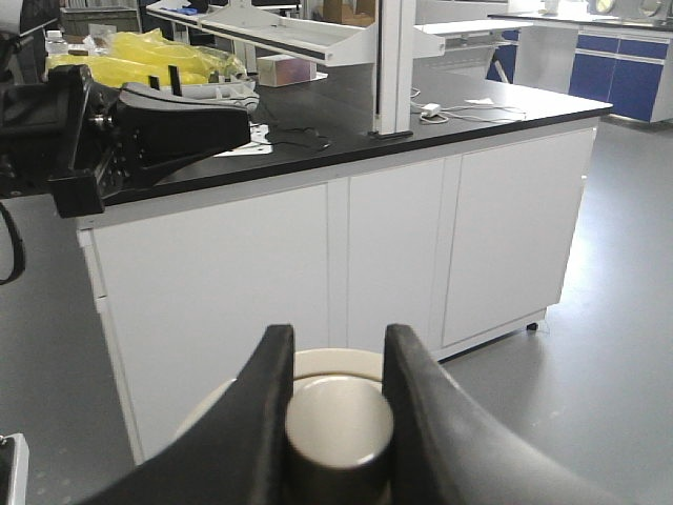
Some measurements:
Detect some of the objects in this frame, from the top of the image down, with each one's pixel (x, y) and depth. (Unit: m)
- yellow plastic bag: [150, 48]; 1.702 m
- cardboard box: [276, 71]; 1.866 m
- yellow plastic bag: [107, 71]; 1.526 m
- white power adapter: [429, 110]; 1.453 m
- white cable: [429, 113]; 1.448 m
- black cable: [274, 121]; 1.435 m

